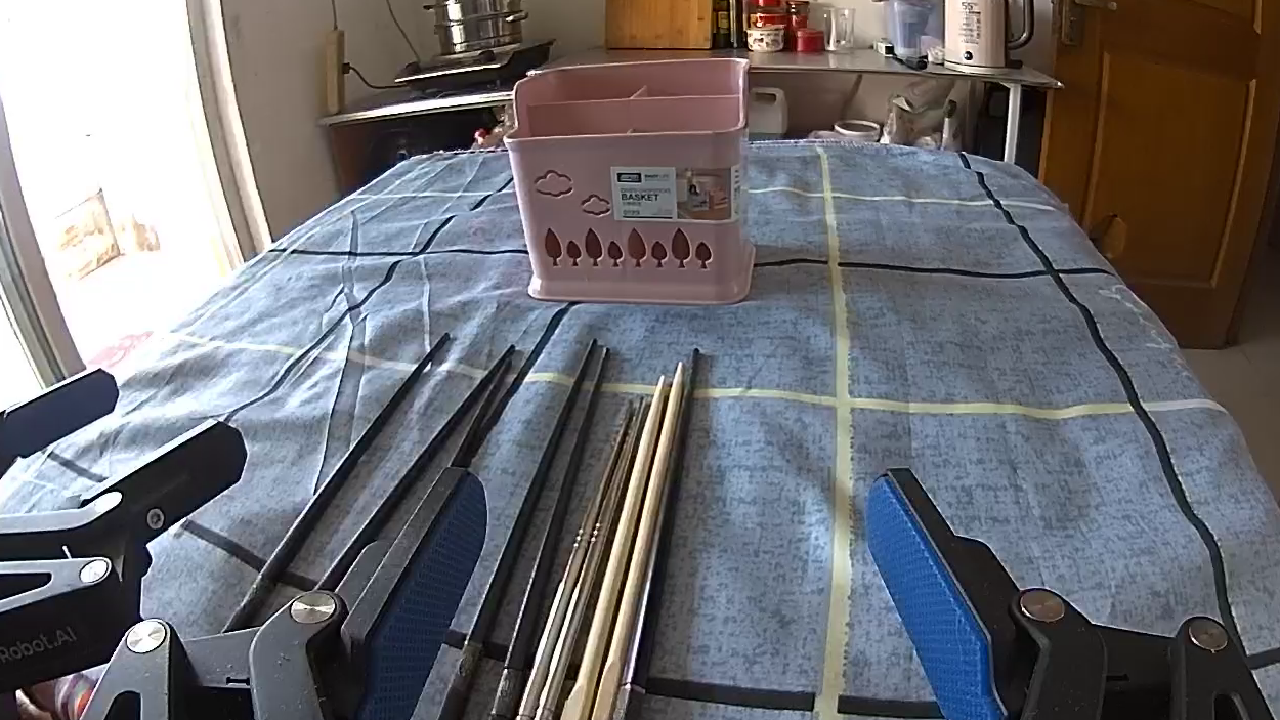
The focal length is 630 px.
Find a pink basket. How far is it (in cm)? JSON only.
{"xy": [627, 158], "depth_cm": 35.9}
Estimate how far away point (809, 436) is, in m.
0.275
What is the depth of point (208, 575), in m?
0.204
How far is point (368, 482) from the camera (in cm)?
26.6
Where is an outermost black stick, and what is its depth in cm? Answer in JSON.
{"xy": [627, 708], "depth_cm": 16.6}
